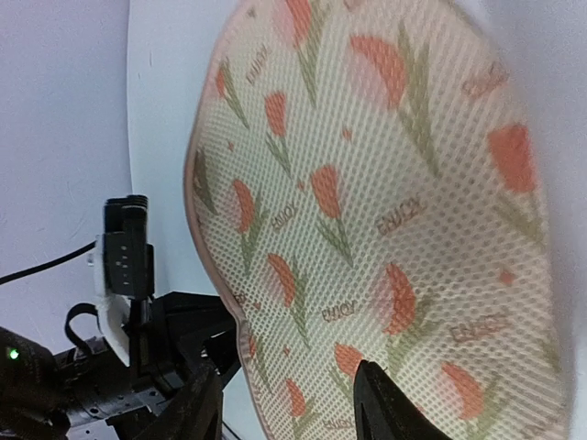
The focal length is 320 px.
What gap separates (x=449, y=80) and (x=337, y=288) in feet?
0.33

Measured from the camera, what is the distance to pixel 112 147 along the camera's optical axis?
19.33 inches

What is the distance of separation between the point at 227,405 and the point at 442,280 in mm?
361

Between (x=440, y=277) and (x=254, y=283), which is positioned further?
(x=254, y=283)

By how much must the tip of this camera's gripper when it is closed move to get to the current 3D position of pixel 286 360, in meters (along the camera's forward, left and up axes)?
(0.073, 0.001, -0.028)

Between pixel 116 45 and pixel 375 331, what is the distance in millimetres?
604

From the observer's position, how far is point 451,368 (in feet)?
0.35

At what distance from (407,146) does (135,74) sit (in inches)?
18.36

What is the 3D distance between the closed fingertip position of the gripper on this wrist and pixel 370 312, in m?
0.05

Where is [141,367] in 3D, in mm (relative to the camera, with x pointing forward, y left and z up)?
(150, 81, -82)

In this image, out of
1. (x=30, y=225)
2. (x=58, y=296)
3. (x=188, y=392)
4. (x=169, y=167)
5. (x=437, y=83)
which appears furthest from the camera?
(x=58, y=296)

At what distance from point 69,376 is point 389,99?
0.24 metres

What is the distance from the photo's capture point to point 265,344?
0.17 metres

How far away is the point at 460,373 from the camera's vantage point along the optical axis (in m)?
0.10

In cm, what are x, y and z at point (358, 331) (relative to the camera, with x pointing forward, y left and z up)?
(13.8, -3.3, -5.1)

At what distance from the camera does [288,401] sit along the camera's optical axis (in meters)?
0.17

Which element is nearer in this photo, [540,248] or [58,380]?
[540,248]

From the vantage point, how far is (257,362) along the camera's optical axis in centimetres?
18.0

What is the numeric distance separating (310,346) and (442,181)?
0.10 metres

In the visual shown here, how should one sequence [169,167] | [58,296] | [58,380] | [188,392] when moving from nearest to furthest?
[188,392] < [58,380] < [169,167] < [58,296]

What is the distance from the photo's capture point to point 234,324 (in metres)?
0.19

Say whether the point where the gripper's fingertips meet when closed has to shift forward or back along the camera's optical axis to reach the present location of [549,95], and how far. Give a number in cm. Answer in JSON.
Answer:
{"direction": "back", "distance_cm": 1.9}

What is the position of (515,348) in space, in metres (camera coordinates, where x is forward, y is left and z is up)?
(0.090, -0.085, -0.048)

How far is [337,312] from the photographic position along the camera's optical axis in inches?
5.68

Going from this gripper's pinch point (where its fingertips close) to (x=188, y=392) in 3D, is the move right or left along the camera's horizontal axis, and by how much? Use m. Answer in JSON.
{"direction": "left", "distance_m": 0.027}

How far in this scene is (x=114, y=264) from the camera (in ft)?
0.47
